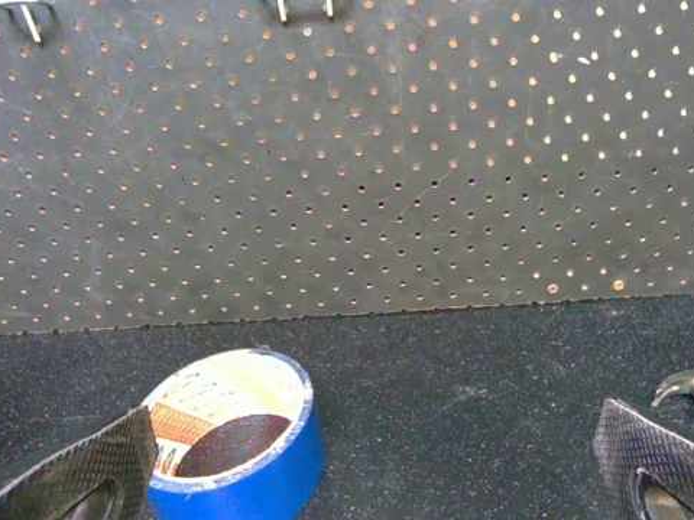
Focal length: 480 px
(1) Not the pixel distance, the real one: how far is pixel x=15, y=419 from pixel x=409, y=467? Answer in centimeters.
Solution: 25.9 cm
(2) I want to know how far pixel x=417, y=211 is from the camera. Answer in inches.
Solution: 13.2 in
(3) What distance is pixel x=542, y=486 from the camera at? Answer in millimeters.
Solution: 233 mm
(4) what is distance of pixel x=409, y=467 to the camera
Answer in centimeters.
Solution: 25.2 cm
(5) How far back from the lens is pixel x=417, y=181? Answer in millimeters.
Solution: 327 mm
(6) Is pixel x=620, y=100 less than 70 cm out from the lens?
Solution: yes
